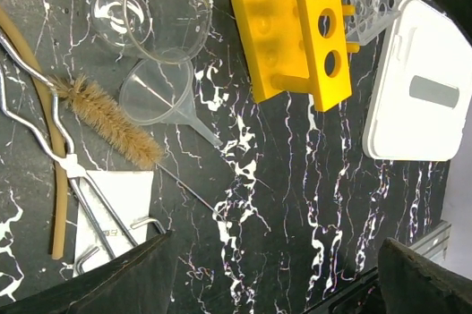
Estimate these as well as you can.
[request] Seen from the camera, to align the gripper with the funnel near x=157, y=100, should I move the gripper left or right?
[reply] Left.
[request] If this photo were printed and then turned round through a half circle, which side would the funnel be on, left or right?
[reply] Right.
